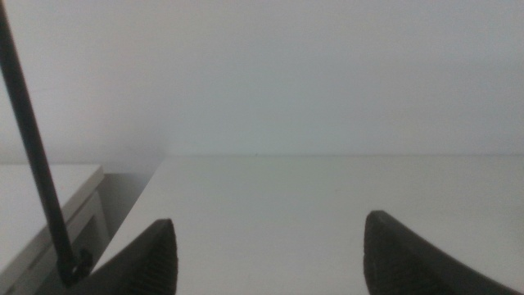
what is distance of the thin black rod to the camera
Use centimetres. No need to be exact. Spell it out.
Answer: Thirty-eight centimetres
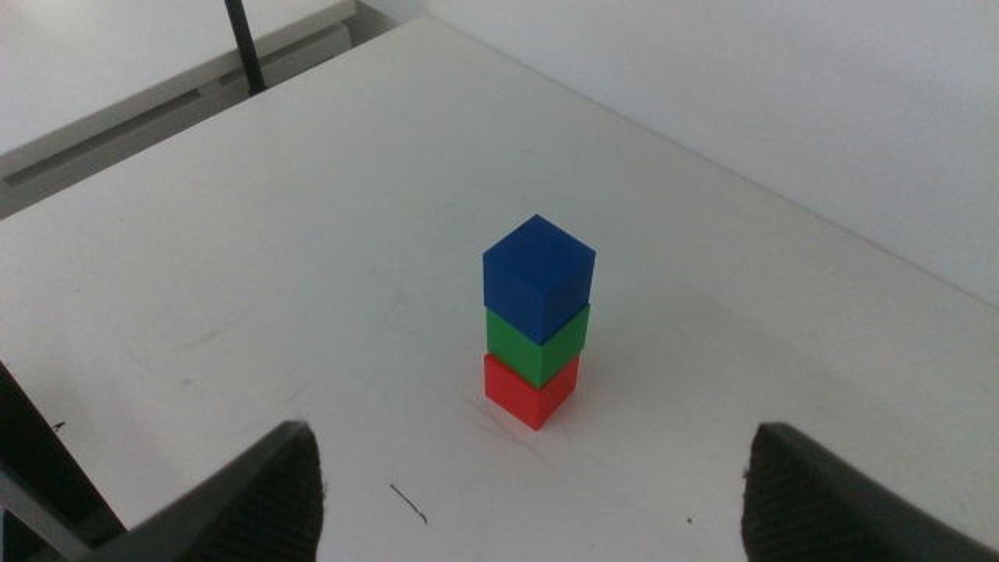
what is distance of the blue cube at pixel (539, 263) to the camera
Use centimetres. No need to be exact. Spell it out.
Answer: Forty-two centimetres
